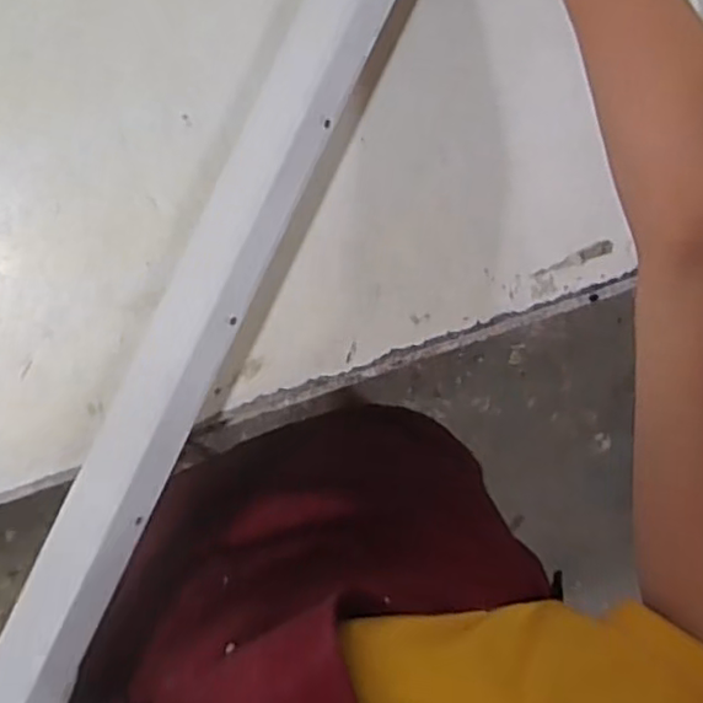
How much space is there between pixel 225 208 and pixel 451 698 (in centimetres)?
28.0

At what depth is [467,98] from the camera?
0.457 m

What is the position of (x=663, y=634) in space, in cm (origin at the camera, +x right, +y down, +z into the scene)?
(8.6, 7.6, 21.6)

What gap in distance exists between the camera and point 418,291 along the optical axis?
18.94 inches

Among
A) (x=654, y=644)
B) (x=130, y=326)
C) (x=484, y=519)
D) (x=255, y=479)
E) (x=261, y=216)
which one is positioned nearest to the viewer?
(x=654, y=644)

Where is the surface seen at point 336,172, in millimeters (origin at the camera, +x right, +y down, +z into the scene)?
(-10, -116, 461)

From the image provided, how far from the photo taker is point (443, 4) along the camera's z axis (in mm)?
446

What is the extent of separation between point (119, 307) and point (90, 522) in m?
0.125

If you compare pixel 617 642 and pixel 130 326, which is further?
pixel 130 326

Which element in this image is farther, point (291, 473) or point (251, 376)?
point (291, 473)

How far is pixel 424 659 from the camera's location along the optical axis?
0.947ft

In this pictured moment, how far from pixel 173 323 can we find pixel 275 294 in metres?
0.069

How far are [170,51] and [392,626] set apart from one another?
340 millimetres

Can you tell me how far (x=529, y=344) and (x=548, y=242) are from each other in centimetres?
92.4

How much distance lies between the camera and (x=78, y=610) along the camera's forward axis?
45.3cm

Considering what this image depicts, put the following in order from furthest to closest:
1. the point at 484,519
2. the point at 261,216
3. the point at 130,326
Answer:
the point at 484,519
the point at 130,326
the point at 261,216

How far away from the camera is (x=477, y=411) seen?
4.564ft

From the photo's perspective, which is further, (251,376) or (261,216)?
(251,376)

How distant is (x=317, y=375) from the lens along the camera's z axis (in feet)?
1.594

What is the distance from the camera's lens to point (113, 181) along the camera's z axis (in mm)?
447

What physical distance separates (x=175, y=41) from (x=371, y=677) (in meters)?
0.357

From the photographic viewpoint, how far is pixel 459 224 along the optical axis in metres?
0.475

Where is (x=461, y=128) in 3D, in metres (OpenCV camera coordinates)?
(0.072, -0.146, 0.460)
